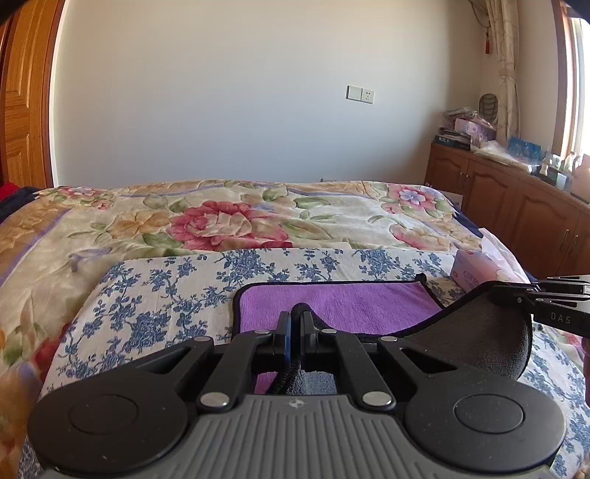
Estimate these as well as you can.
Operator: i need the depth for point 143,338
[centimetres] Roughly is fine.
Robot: approximately 25 centimetres
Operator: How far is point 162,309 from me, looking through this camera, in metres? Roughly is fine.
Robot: approximately 0.30 metres
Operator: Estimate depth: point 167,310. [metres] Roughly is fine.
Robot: approximately 0.30 metres
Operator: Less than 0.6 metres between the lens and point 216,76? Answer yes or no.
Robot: no
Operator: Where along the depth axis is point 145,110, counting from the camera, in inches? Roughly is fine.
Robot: approximately 47 inches
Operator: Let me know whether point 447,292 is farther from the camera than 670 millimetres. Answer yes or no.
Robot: no
